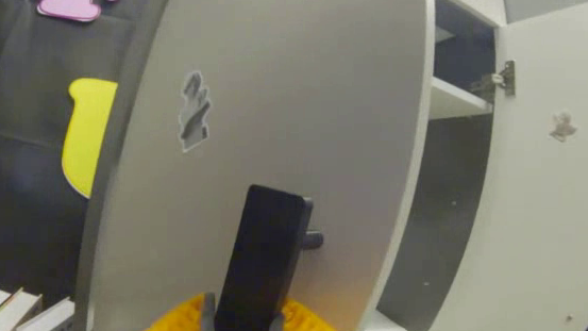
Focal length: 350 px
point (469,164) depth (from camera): 39 cm.
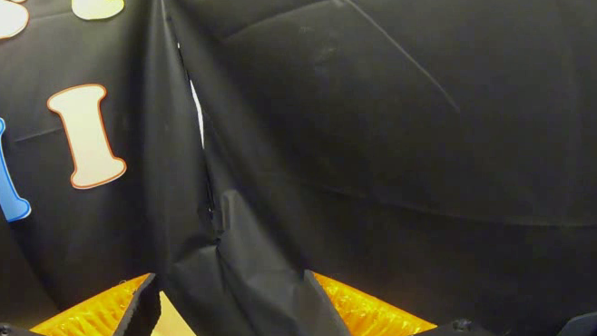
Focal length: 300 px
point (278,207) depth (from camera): 74 cm.
